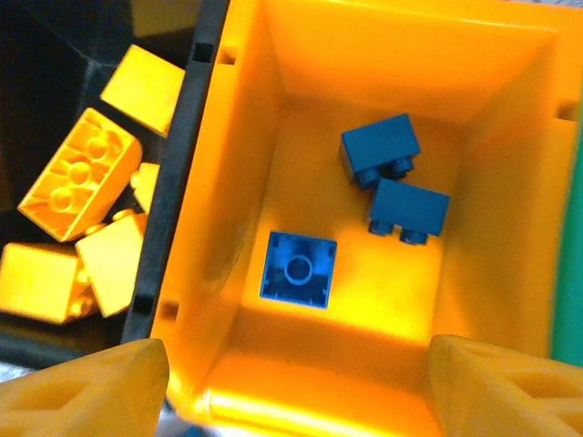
> how much further forward from the fingertips to the small blue brick at column 417, row 209
Answer in meters. Reply in plain English.
0.072 m.
> how much further forward from the fingertips to the yellow-orange bin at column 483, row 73
Answer in meters. Reply in plain English.
0.079 m.
> need to line up on the small blue brick at column 417, row 209, how much each way
Answer in meters. Reply in plain English.
That's 0.053 m right and 0.010 m up.
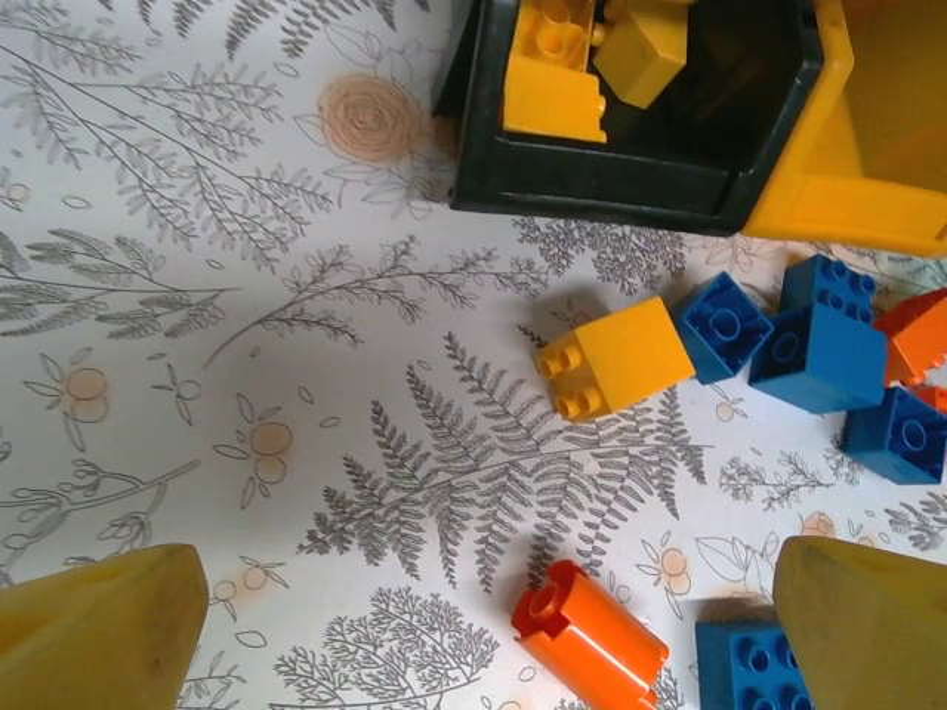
> how much further forward from the fingertips to the yellow brick at column 626, row 355
Answer in meters. Reply in plain English.
0.110 m.
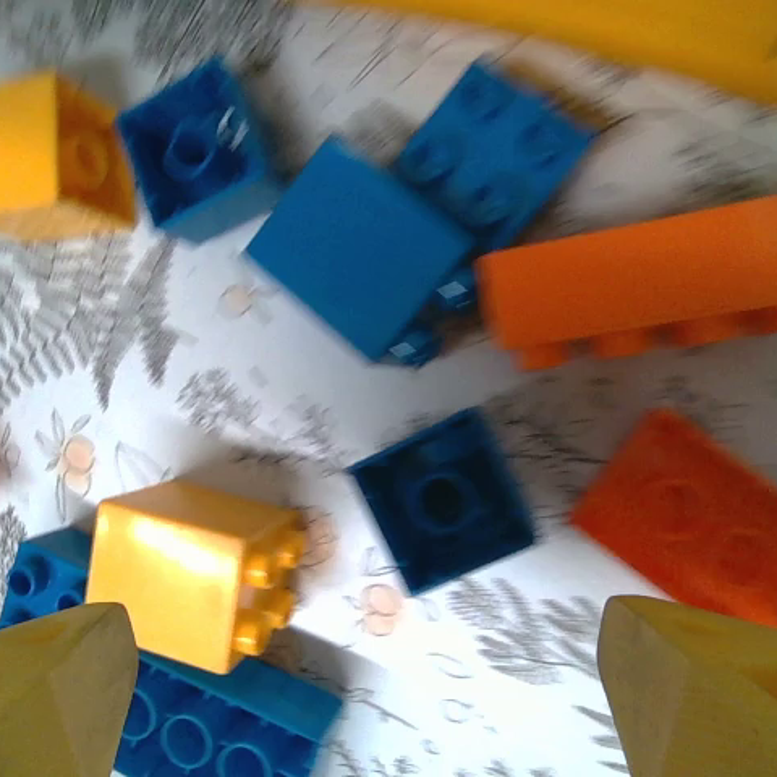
> how much further forward from the fingertips to the longer orange brick at column 763, row 266
Answer in meters. Reply in plain English.
0.039 m.
